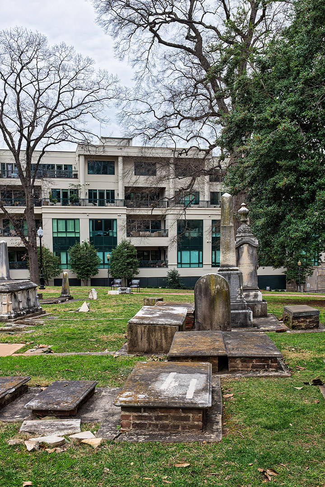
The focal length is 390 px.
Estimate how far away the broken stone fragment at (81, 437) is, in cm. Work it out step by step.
Endpoints: (71, 439), (92, 433)
True size ~ 23.2 cm
Apparent size = sqrt((92 - 71)**2 + (439 - 433)**2) = 22 px
Depth = focal length * true size / apparent size = 390 * 23.2 / 22 = 411.3 cm
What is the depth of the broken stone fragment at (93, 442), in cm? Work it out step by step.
Endpoints: (81, 442), (102, 441)
True size ~ 21.2 cm
Apparent size = sqrt((102 - 81)**2 + (442 - 441)**2) = 21 px
Depth = focal length * true size / apparent size = 390 * 21.2 / 21 = 393.7 cm
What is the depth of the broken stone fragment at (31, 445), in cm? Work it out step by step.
Endpoints: (24, 444), (39, 444)
True size ~ 14.7 cm
Apparent size = 39 - 24 = 15 px
Depth = focal length * true size / apparent size = 390 * 14.7 / 15 = 382.2 cm
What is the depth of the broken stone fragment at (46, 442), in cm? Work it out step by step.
Endpoints: (28, 440), (65, 440)
True size ~ 36.4 cm
Apparent size = 65 - 28 = 37 px
Depth = focal length * true size / apparent size = 390 * 36.4 / 37 = 383.7 cm
